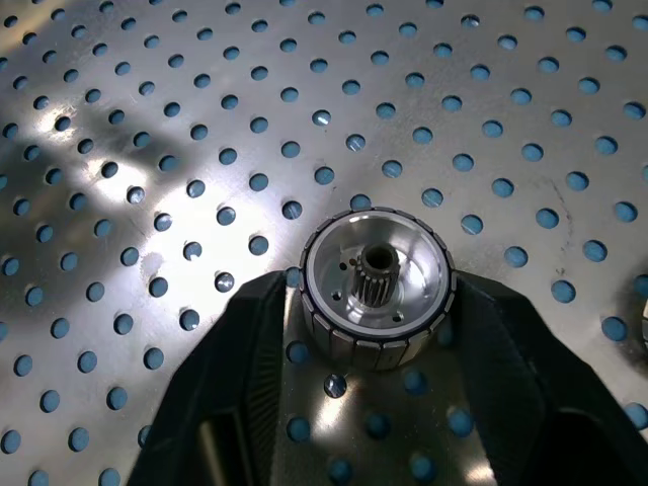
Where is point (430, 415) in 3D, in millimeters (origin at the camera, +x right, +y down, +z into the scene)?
(31, 48, 109)

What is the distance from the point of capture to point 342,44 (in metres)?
0.157

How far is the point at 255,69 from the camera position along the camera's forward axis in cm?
16.0

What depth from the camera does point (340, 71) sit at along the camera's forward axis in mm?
153

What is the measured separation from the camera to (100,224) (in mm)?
142

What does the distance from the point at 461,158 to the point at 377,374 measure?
0.256 feet

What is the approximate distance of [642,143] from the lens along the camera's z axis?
0.131m

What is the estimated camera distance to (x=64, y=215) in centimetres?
14.3

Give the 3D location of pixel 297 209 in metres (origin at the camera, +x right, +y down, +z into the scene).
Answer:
(-0.007, -0.011, 0.137)

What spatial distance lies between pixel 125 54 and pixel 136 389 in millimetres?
136

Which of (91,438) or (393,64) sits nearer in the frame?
(91,438)

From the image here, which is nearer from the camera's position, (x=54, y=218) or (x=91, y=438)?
(x=91, y=438)

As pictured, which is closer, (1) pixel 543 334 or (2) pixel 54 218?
(1) pixel 543 334

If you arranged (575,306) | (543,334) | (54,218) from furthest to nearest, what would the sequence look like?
(54,218), (575,306), (543,334)

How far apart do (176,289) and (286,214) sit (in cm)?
4.3

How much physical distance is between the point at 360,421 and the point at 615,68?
0.151 metres

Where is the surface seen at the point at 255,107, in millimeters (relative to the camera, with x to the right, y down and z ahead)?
(-23, -51, 151)

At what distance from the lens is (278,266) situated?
0.421 feet

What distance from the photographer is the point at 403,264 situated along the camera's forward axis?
3.97 inches

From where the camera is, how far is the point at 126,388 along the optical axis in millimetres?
119

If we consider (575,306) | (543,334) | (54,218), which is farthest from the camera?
(54,218)

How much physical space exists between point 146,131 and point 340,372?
0.115 meters

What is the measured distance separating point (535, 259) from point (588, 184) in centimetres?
3.3
